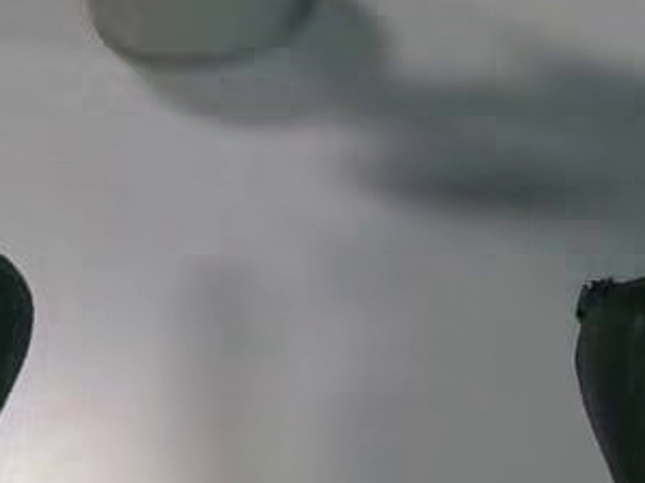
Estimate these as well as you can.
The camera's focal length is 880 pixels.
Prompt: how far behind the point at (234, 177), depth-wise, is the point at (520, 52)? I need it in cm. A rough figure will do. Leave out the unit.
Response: 5

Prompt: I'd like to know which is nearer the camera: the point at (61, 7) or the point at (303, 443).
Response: point at (303, 443)

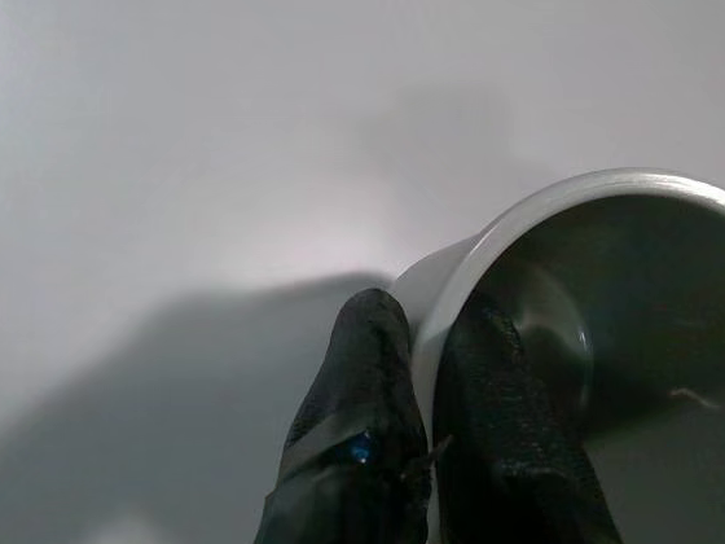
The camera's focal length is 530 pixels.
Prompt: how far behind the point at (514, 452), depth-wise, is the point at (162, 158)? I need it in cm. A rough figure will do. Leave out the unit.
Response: 10

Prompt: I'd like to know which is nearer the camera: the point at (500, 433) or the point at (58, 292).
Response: point at (500, 433)

